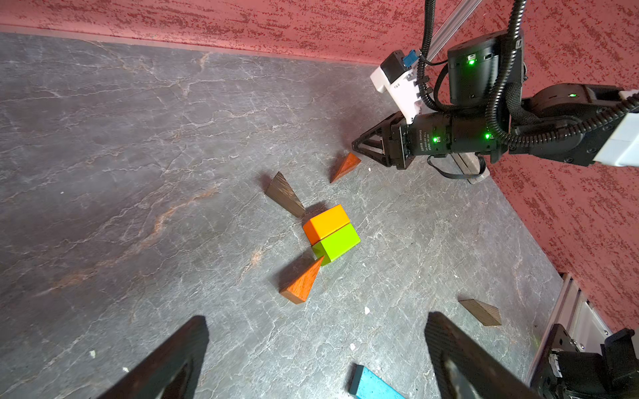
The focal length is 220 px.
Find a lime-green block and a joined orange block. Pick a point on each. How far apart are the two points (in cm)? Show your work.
Lime-green block: pixel (342, 240), depth: about 31.2 cm
Joined orange block: pixel (333, 219), depth: about 31.9 cm
Gap in the image plane: about 2.9 cm
Depth gap = 31.9 - 31.2 = 0.7 cm
Total distance = sqrt(gap in the image plane^2 + depth gap^2) = sqrt(2.9^2 + 0.7^2) = 3.0 cm
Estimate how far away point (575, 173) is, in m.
0.563
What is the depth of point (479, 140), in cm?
28.0
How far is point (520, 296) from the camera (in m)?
0.483
